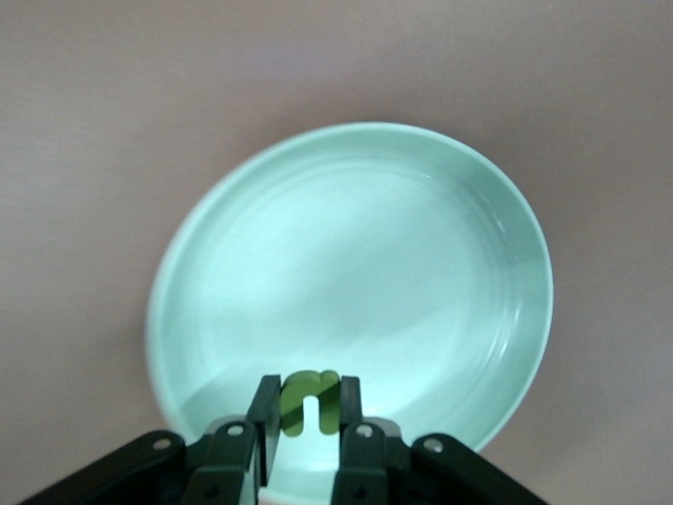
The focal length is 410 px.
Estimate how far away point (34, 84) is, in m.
0.166
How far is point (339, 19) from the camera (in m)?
0.182
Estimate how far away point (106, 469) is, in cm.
10.0
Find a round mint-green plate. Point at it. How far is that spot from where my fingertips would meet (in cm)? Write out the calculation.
Where the fingertips would meet: pixel (312, 402), depth ≈ 16.4 cm
Round mint-green plate: pixel (370, 251), depth ≈ 20.6 cm
Ahead = object depth - fingertip depth = 20.6 - 16.4 = 4.2 cm
Right of the fingertips ≈ 2.7 cm
Down from the fingertips ≈ -6.1 cm
Total distance = sqrt(ahead^2 + right^2 + down^2) = sqrt(4.2^2 + 2.7^2 + (-6.1)^2) = 7.9 cm
